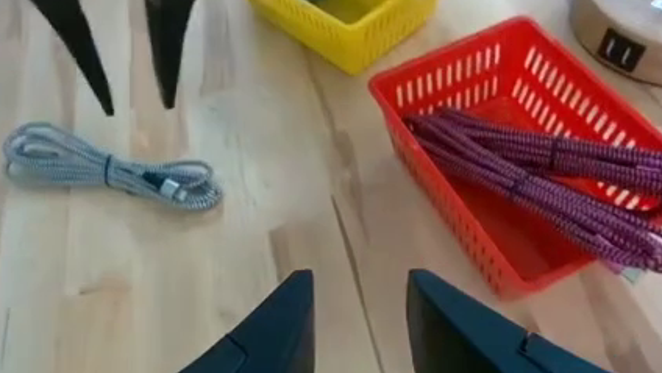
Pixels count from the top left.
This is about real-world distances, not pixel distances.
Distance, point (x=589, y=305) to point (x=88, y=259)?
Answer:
29.6 centimeters
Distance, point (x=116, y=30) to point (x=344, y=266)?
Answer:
30.5 centimeters
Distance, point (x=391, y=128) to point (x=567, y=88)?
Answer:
10.5 centimeters
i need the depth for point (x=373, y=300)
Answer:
28.3 centimeters
